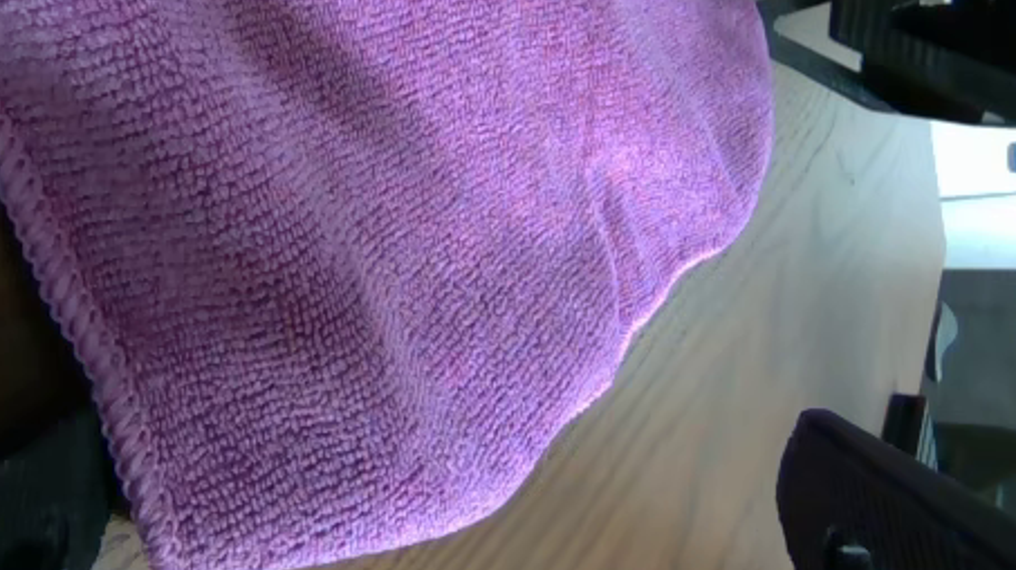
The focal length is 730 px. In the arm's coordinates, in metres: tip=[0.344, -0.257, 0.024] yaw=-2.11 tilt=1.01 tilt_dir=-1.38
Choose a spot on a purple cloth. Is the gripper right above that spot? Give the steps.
Purple cloth: at (333, 21)
Where the gripper would land: (339, 424)
Offset right in the image ≈ 0.007 m
Offset up in the image ≈ 0.067 m
Image right, in the arm's axes = (cos(yaw), sin(yaw)) = (cos(-2.11), sin(-2.11)) = (-0.513, -0.858)
Image up, in the arm's axes = (-sin(yaw), cos(yaw)) = (0.858, -0.513)
Move = offset right × image right + offset up × image up = 0.007 × (-0.513, -0.858) + 0.067 × (0.858, -0.513) = (0.054, -0.040) m
New position = tip + move = (0.344, -0.257) + (0.054, -0.040) = (0.398, -0.297) m
Distance to move = √(0.054² + (-0.040)²) = 0.067 m
Lined up (within 0.02 m)? 0.067 ≥ 0.02, so no
